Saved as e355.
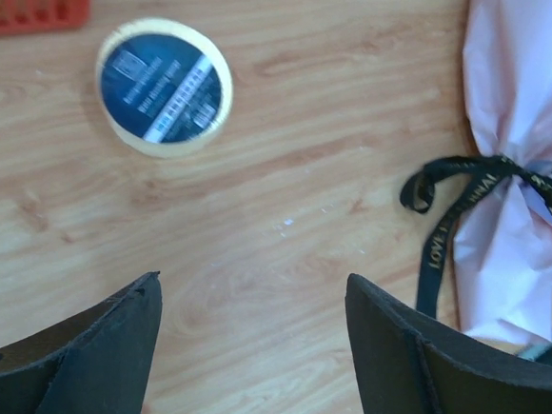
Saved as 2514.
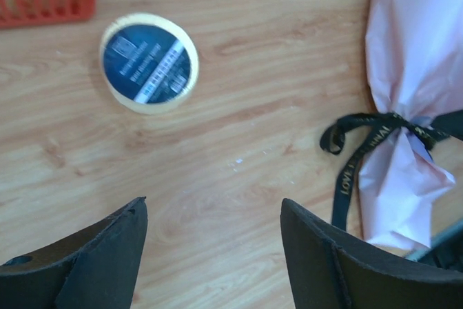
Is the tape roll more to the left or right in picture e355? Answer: left
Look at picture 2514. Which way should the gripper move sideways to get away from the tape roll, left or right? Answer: right
